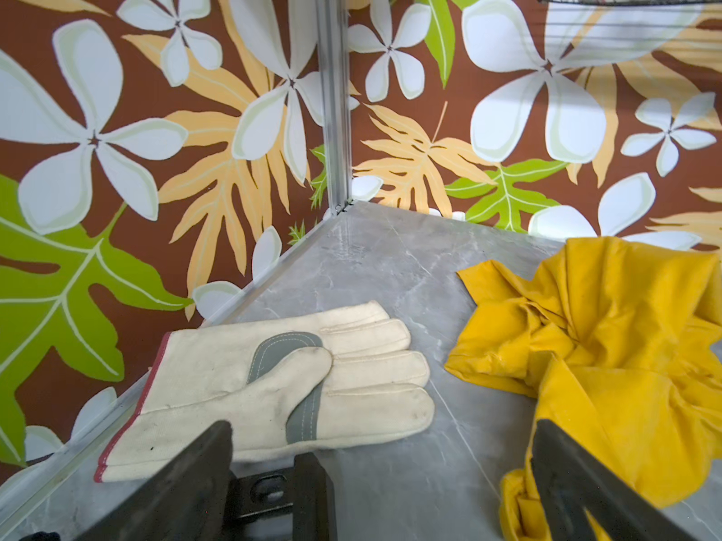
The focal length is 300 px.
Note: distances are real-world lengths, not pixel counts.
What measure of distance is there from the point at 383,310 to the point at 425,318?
53 millimetres

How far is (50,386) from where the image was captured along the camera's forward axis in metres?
0.27

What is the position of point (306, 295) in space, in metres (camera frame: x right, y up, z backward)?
(-0.065, -0.029, -0.379)

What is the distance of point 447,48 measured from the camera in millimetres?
435

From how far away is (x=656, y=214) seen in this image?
0.42 m

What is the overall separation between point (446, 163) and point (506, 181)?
0.349ft

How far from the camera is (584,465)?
2.72 inches

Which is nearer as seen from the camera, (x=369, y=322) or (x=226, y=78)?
(x=369, y=322)

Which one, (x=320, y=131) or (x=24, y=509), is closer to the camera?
(x=24, y=509)

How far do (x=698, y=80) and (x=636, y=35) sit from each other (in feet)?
0.30

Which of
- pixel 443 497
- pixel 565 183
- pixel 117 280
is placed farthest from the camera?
pixel 565 183

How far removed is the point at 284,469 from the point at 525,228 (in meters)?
0.50

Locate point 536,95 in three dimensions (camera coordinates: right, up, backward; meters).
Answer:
(0.254, 0.235, -0.416)

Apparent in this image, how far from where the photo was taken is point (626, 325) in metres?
0.21

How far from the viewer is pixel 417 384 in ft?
0.87

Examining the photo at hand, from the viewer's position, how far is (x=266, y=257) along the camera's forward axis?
19.25 inches

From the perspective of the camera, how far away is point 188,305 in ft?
1.24
